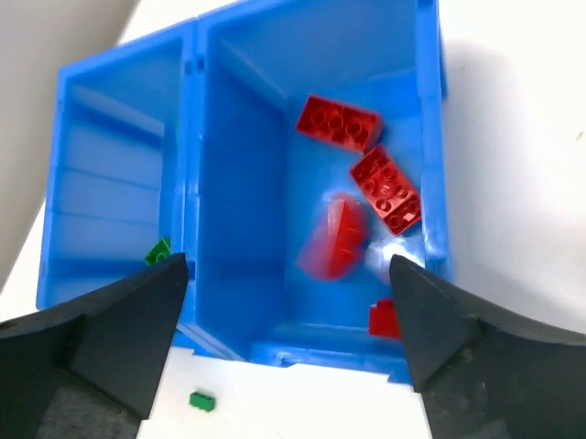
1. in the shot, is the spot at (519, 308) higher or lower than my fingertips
lower
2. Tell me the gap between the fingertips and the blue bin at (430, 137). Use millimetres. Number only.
88
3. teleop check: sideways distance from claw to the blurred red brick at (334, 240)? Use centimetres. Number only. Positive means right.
+3.0
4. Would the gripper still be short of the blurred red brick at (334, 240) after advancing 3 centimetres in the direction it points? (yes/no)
yes
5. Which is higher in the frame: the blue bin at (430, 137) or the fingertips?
the blue bin at (430, 137)
